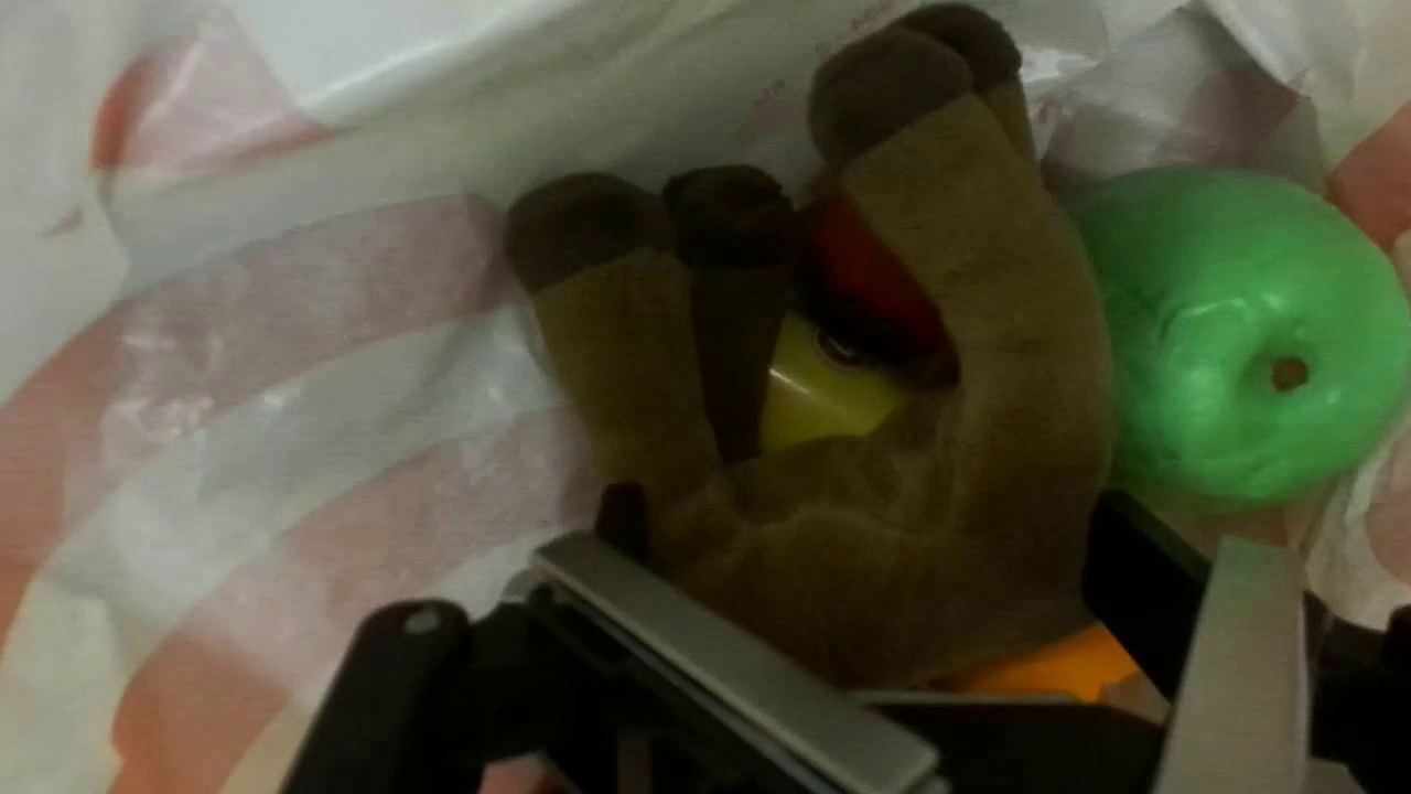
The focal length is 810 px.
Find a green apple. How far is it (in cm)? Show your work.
Position in the image: (1240, 343)
Endpoints: (1225, 169), (1280, 504)
Size in pixels = sqrt((1280 - 1225)^2 + (504 - 169)^2) = 339 px
Actual size ≈ 6.8 cm
Depth = focal length * actual size / size in pixels = 810 * 6.8 / 339 = 16.2 cm
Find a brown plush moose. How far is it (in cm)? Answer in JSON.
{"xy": [936, 484], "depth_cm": 14.3}
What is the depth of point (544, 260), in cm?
15.5
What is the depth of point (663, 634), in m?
0.093
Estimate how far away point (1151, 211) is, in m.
0.162
